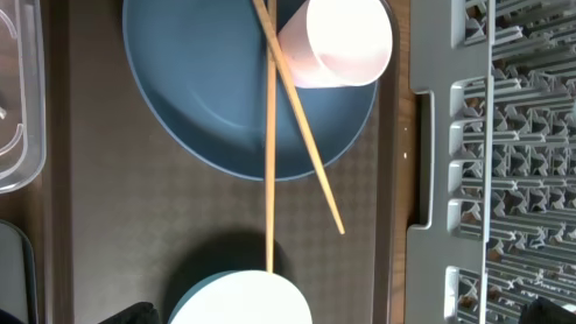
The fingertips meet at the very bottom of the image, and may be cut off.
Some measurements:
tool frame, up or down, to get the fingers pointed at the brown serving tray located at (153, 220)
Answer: down
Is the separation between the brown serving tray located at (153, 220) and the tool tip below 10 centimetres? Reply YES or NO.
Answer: NO
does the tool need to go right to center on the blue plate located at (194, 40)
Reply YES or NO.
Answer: NO
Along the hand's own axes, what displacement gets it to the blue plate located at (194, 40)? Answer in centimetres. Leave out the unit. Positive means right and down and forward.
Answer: -11.3, -4.6, 24.6
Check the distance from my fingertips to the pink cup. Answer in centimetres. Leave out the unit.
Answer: 24.5
